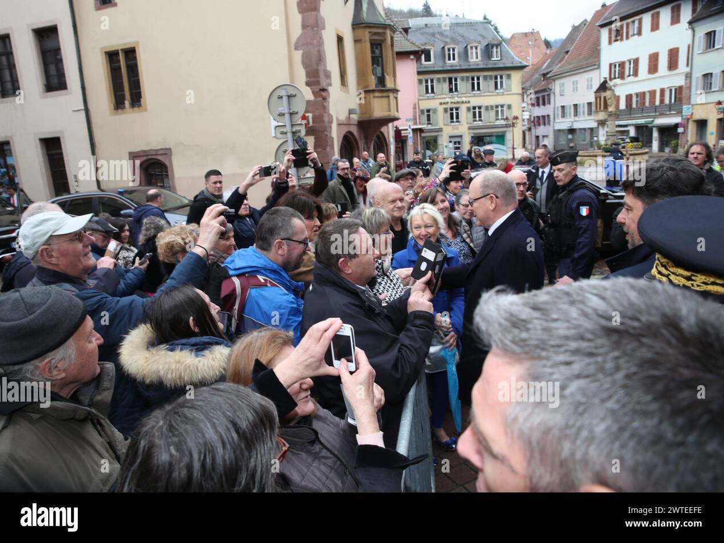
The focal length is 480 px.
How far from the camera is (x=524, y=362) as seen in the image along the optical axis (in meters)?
0.94

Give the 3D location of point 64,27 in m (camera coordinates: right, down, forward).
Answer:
(-10.28, -8.43, 16.68)

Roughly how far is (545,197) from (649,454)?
24.9ft

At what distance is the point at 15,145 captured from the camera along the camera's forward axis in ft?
59.7

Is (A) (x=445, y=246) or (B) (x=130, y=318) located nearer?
(B) (x=130, y=318)

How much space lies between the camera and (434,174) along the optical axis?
35.1ft

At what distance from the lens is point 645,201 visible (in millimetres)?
3048

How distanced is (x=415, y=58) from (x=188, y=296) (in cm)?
3648

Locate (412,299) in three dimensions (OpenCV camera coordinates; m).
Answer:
(0.30, 0.17, 2.88)

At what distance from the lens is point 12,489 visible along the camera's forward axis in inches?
61.9

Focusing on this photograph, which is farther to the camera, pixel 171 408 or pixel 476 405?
pixel 171 408

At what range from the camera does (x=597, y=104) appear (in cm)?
4082

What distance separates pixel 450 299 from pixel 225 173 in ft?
43.1

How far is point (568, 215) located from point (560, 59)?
68497 mm

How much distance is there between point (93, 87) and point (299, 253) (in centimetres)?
1737

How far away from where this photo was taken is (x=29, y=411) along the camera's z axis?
1754mm

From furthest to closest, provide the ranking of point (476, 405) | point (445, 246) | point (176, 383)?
point (445, 246), point (176, 383), point (476, 405)

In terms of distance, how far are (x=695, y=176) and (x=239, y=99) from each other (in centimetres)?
1459

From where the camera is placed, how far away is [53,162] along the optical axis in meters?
18.4

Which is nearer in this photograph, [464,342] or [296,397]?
[296,397]

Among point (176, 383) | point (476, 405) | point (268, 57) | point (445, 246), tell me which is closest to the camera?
point (476, 405)

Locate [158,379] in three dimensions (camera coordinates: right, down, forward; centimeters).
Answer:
(-98, 52, 233)

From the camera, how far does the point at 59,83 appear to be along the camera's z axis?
57.5ft
